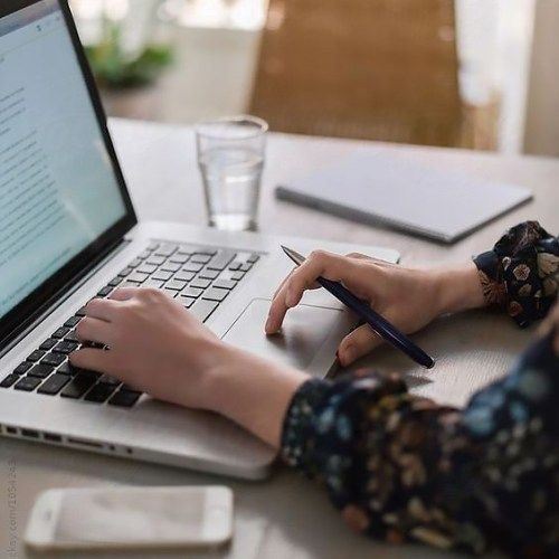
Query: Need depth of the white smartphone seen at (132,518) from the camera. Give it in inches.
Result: 34.6 inches
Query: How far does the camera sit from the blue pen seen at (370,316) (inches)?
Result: 41.0 inches
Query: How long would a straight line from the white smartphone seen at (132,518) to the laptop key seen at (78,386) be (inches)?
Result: 5.4 inches
